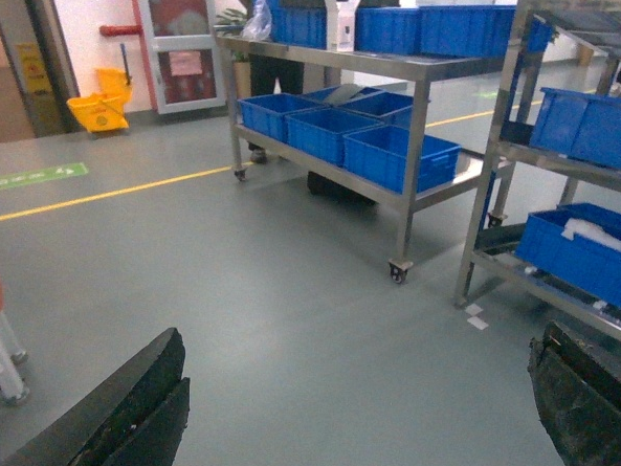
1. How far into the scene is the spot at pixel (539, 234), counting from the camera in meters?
1.41 metres
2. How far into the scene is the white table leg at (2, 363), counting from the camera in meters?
1.23 metres
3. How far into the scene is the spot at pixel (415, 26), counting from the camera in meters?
1.73 metres
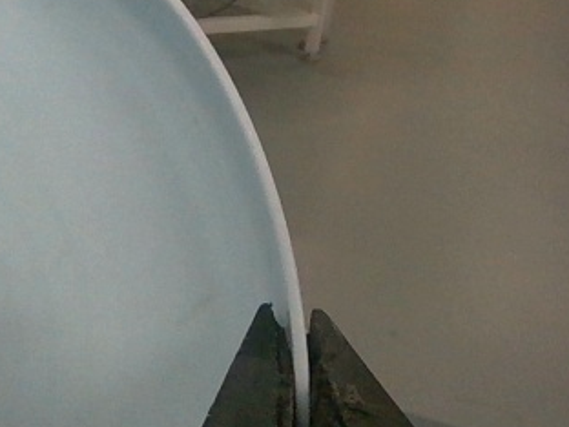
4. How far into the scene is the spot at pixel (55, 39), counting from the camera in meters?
0.13 metres
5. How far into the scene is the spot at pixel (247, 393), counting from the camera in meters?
0.08 metres
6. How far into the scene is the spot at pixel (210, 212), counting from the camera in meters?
0.10 metres
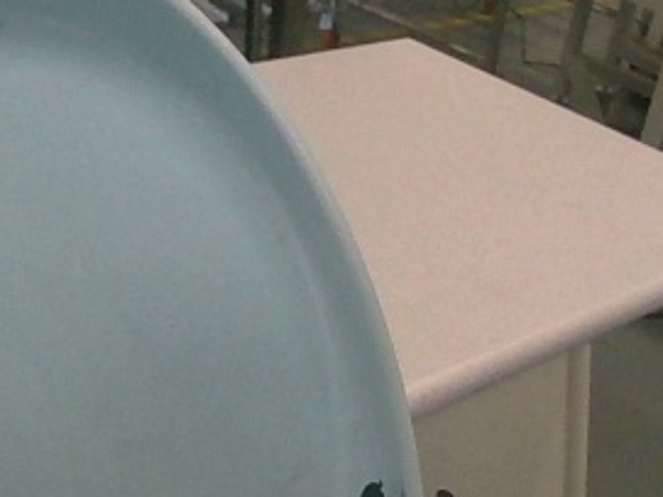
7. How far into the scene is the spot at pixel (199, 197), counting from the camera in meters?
0.12 metres
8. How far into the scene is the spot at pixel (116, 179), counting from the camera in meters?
0.13 metres
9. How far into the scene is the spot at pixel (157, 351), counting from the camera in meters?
0.12 metres
